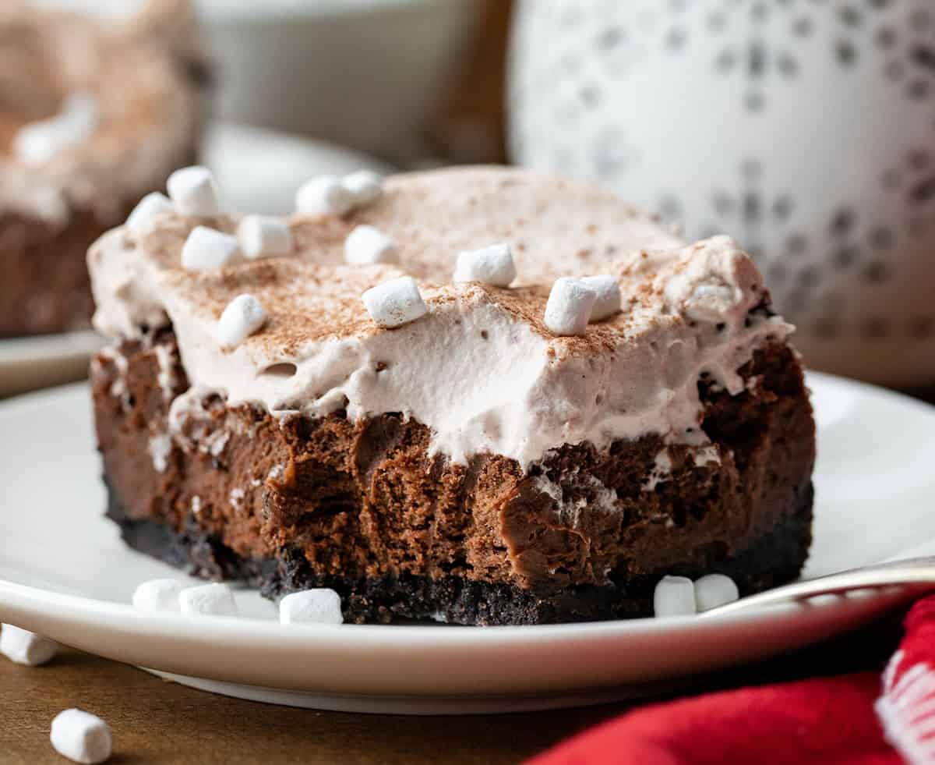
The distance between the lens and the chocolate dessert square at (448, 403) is 0.251 metres.
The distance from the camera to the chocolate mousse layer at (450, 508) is 0.251 metres.
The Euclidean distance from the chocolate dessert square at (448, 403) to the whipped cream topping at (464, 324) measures 0.009 metres.
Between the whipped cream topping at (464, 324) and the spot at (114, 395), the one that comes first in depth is the whipped cream topping at (464, 324).
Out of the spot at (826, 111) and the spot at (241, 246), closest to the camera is the spot at (241, 246).
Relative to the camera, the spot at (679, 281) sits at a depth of 0.256 metres.
